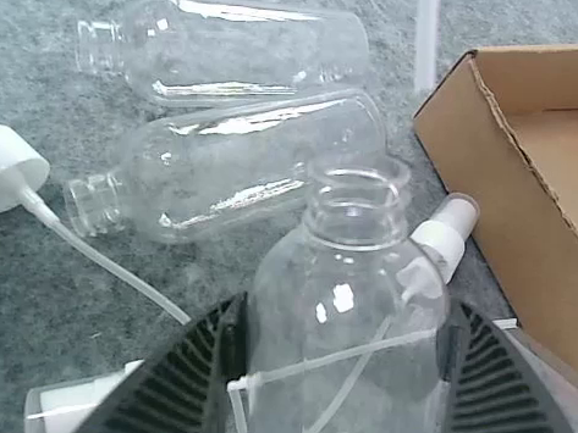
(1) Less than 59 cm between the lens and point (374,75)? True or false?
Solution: True
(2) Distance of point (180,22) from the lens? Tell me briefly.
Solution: Point (180,22) is at a depth of 26.0 cm.
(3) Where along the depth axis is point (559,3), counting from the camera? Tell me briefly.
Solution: The distance from the camera to point (559,3) is 41.4 cm.
